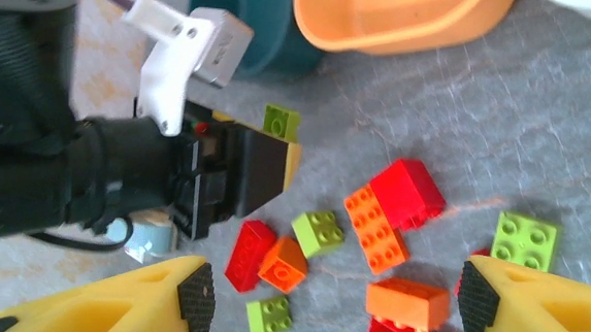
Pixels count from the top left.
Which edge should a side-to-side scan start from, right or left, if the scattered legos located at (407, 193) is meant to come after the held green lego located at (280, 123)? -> left
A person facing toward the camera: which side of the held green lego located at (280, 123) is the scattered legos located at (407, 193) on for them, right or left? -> left
